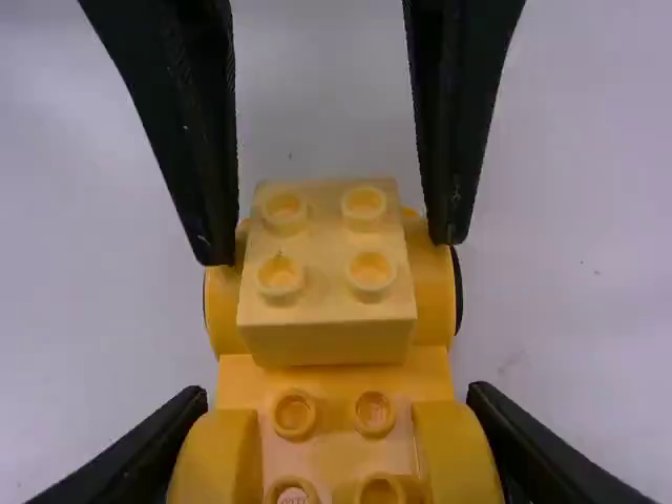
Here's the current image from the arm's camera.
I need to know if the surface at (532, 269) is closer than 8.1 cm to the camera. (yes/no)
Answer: No
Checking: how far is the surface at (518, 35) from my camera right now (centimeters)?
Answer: About 19.3 cm
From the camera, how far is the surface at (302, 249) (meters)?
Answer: About 0.082 m
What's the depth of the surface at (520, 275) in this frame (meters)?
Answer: About 0.123 m
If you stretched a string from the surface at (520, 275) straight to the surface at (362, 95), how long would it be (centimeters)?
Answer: About 10.0 cm
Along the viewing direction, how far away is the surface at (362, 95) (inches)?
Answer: About 6.9 in
